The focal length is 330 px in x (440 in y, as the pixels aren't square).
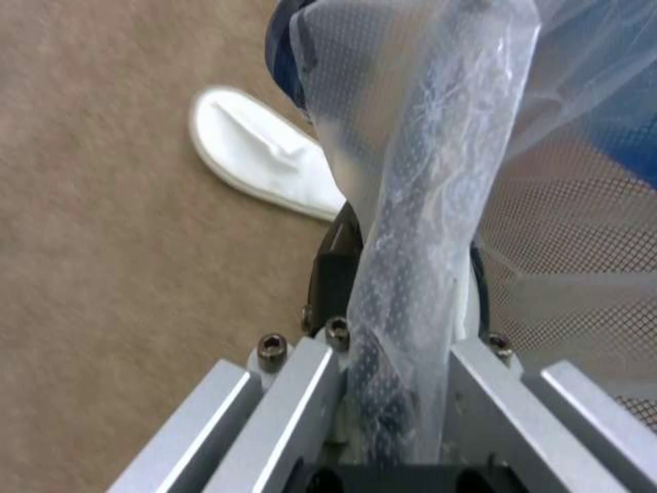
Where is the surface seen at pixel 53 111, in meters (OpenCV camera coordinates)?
(-0.345, -0.130, 0.414)

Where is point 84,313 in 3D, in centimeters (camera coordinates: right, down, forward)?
(-26.9, 5.3, 36.5)

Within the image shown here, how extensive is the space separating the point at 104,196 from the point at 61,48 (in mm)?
178

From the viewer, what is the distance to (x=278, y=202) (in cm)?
45.4

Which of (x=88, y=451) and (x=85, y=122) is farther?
(x=85, y=122)

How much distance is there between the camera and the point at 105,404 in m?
0.348

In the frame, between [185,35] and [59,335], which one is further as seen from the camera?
[185,35]

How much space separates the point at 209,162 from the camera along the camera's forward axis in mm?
437

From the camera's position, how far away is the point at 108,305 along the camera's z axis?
1.227 ft

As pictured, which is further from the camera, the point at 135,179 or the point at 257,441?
the point at 135,179

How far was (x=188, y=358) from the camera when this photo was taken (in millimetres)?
382

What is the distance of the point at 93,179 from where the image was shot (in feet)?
1.333

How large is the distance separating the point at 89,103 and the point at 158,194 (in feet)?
0.432

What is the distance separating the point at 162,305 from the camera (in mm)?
390

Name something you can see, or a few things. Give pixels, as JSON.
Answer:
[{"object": "bag", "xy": [424, 206]}]

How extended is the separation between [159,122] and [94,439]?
0.299 metres

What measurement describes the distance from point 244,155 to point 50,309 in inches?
10.01

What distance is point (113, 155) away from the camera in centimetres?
42.2
